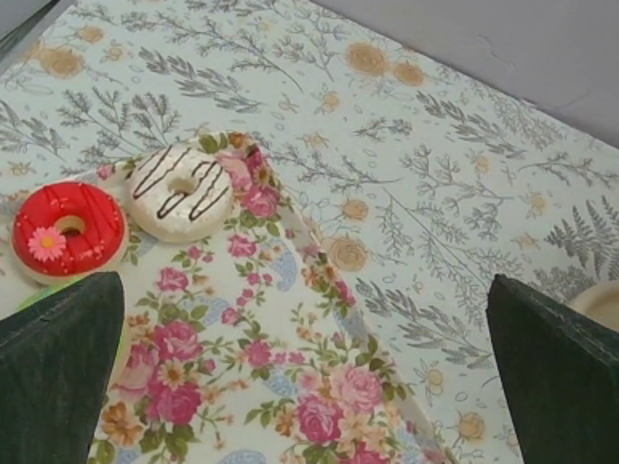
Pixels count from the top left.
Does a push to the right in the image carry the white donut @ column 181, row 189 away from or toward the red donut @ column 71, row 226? away from
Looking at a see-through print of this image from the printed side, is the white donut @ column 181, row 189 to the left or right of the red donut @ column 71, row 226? right
